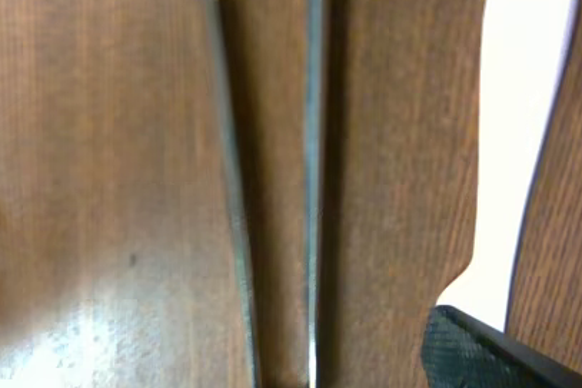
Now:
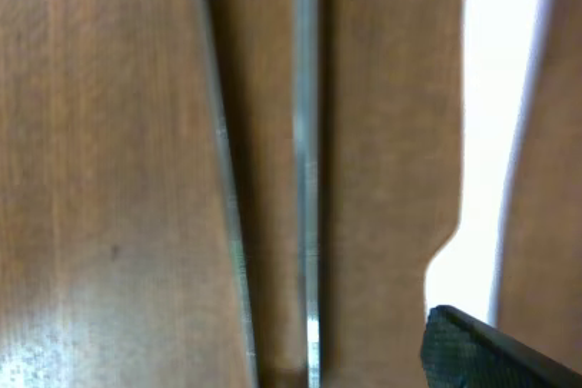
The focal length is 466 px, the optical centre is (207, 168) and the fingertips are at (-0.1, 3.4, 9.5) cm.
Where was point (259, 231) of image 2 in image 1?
[269, 250]
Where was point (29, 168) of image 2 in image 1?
[58, 177]
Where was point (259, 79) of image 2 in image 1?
[271, 105]
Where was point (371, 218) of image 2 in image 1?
[379, 245]
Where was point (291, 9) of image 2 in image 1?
[302, 40]
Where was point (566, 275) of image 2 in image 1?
out of view
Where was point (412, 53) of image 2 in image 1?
[426, 86]
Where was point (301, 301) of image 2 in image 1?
[306, 319]
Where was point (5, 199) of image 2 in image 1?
[37, 204]
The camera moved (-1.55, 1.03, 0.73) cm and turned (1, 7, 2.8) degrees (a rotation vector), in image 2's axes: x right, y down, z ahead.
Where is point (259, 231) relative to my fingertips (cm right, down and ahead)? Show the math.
Same point in image 1: (269, 250)
Lens distortion: small
Without the rotation = (269, 250) rotated by (-1, -7, -2.8) degrees = (216, 256)
Parallax in x = 216 - 259 = -43 px
Pixels from centre = 216 - 207 = 9 px
Depth = (focal length × move right - pixels from centre × move ahead) / parallax = (466 × (-1.55) - 9 × 0.73) / (-43) = (-722.3 - 6.57) / (-43) = -728.87 / (-43) = 17.0 cm
Right of the camera = (x - centre x) × depth / focal length = (259 - 207) × 17.0 / 466 = 1.9 cm
Down from the camera = (y - centre y) × depth / focal length = (231 - 168) × 17.0 / 466 = 2.3 cm
From the fingertips = (right, down, depth) - fingertips = (1.9, 2.3, 17.0) - (-0.1, 3.4, 9.5) = (2.0, -1.1, 7.5) cm
Would the fingertips close on that exact spot? no
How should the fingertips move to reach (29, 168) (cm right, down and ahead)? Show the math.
Same point in image 1: (58, 177)
Lens distortion: small
Without the rotation = (58, 177) rotated by (-1, -7, -2.8) degrees = (-7, 195)
Parallax in x = -7 - 29 = -36 px
Pixels from centre = -7 - 207 = -214 px
Depth = (focal length × move right - pixels from centre × move ahead) / parallax = (466 × (-1.55) - (-214) × 0.73) / (-36) = (-722.3 - (-156.22)) / (-36) = -566.08 / (-36) = 15.7 cm
Right of the camera = (x - centre x) × depth / focal length = (29 - 207) × 15.7 / 466 = -6.0 cm
Down from the camera = (y - centre y) × depth / focal length = (168 - 168) × 15.7 / 466 = 0.0 cm
From the fingertips = (right, down, depth) - fingertips = (-6.0, 0.0, 15.7) - (-0.1, 3.4, 9.5) = (-5.9, -3.4, 6.2) cm
Would the fingertips close on that exact spot? no
